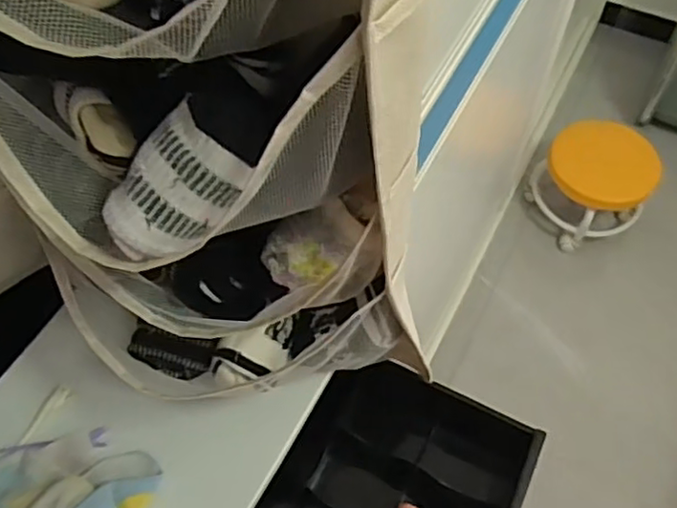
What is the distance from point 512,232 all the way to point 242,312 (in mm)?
1402

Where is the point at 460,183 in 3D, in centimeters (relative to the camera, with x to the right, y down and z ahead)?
(24.5, -13.8, 132.5)

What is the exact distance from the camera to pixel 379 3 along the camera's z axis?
0.781ft

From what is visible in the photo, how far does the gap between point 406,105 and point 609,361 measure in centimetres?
140.1

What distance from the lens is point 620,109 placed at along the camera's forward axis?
2.083m

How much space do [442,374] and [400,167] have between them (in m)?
1.208

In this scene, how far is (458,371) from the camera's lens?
1479 millimetres

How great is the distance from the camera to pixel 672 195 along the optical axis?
1.782 metres

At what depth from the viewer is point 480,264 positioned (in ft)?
5.586

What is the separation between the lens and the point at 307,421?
0.552 metres

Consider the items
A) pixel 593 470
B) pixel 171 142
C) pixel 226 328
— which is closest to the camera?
pixel 171 142

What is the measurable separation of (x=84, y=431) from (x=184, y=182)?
1.050ft

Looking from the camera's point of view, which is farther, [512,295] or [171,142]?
[512,295]

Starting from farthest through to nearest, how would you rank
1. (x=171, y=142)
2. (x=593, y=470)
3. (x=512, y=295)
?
(x=512, y=295) > (x=593, y=470) > (x=171, y=142)

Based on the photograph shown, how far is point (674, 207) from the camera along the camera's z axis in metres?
1.756

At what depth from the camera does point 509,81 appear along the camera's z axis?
129.6 cm

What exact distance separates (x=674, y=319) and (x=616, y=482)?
1.481ft

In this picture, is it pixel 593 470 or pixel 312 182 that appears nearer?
pixel 312 182

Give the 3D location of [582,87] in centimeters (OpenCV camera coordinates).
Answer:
(79.0, -53.4, 214.7)

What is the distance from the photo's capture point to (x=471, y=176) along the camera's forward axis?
4.414ft

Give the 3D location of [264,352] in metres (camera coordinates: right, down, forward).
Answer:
(-0.054, 0.073, 0.480)

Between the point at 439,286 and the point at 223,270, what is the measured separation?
1036 mm
